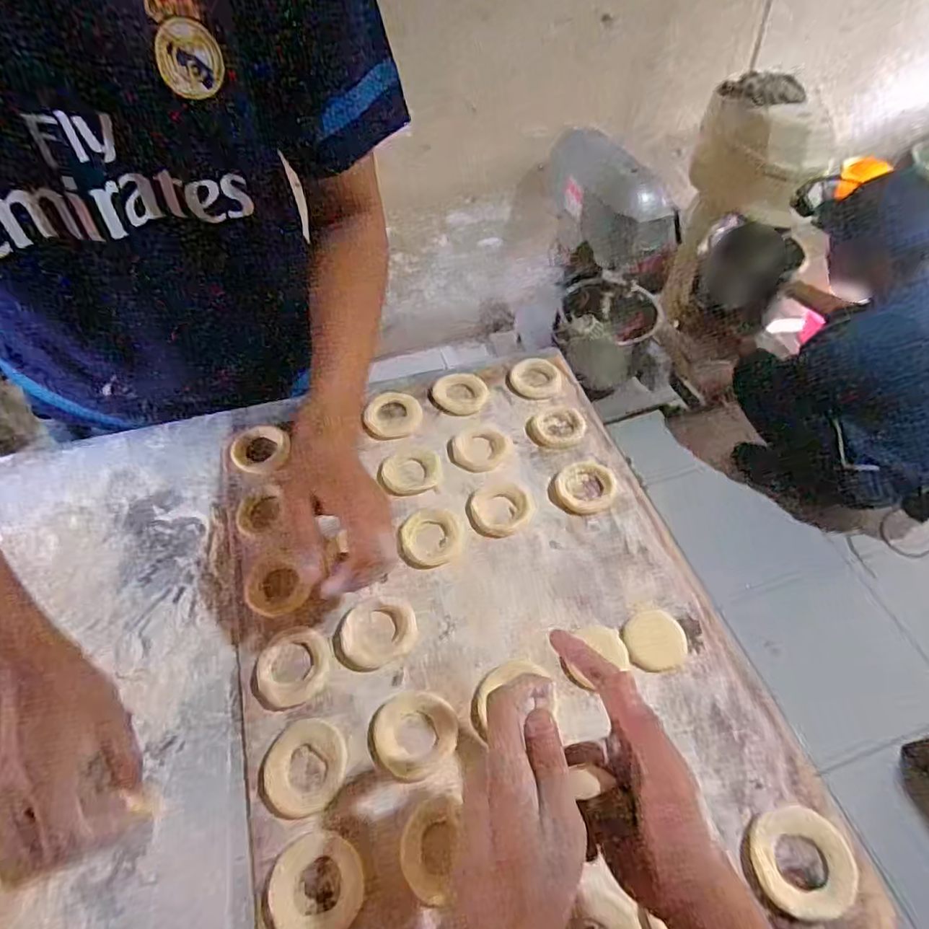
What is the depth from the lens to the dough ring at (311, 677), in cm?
52.0
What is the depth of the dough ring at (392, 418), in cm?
68.6
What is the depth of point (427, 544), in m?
0.586
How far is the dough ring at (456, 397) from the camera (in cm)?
69.7
